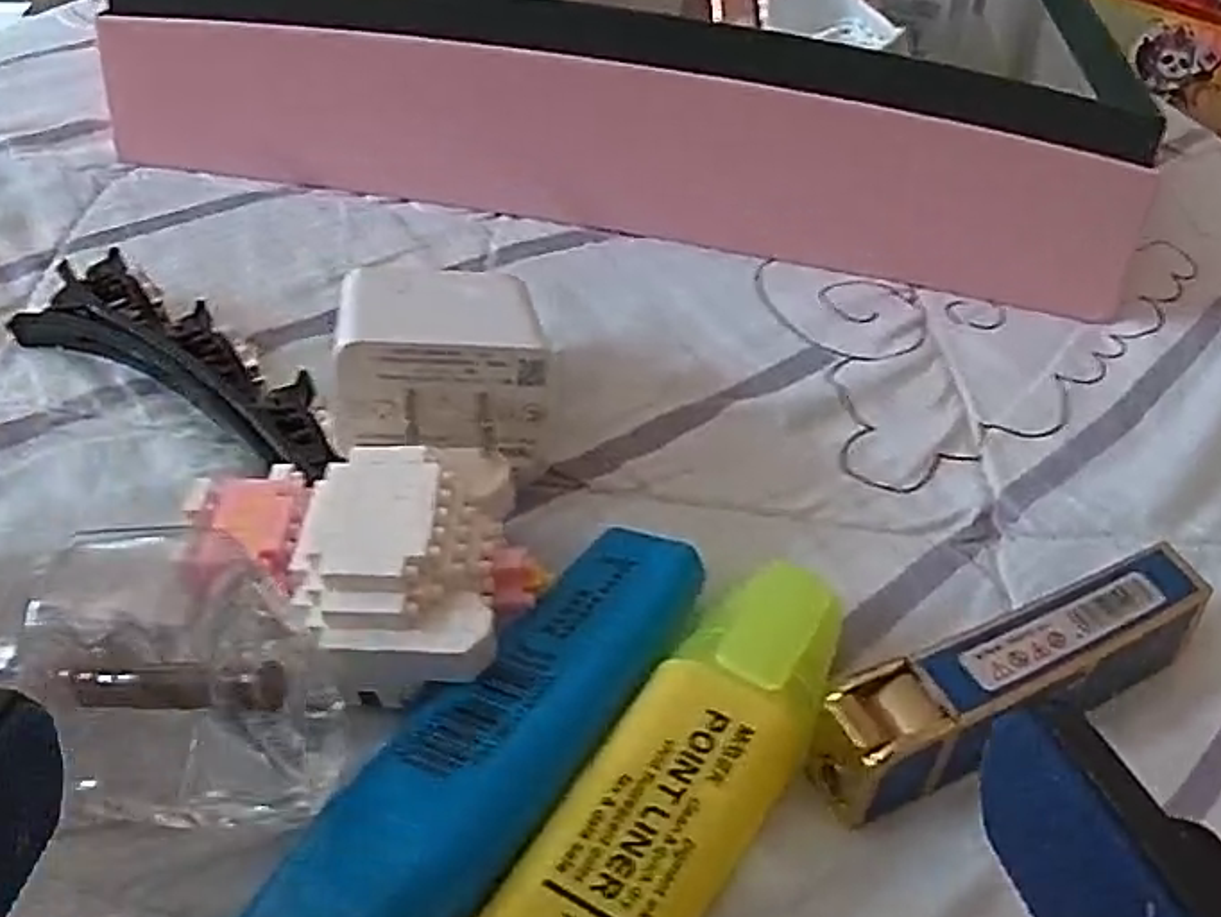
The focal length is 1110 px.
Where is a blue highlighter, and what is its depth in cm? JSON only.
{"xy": [409, 849], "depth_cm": 13.6}
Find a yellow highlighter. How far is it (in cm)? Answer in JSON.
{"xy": [638, 849], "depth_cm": 14.0}
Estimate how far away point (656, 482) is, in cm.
21.3
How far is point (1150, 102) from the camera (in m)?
0.240
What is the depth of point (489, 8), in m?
0.257
